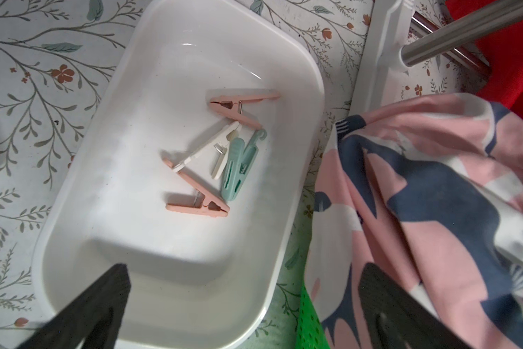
For alignment with the white tray at x=204, y=49, the direction of travel is left.
Projected onto the approach axis, the distance from the fingertips to the white tray at x=204, y=49 comes to 0.19m.
Distance from the fingertips to the pink clothespin at x=227, y=104: 0.17m.
For the fingertips to be even with the white clothespin at x=218, y=143, the arm must advance 0.15m.
Relative to the end effector, the white clothespin at x=218, y=143 falls on the left.
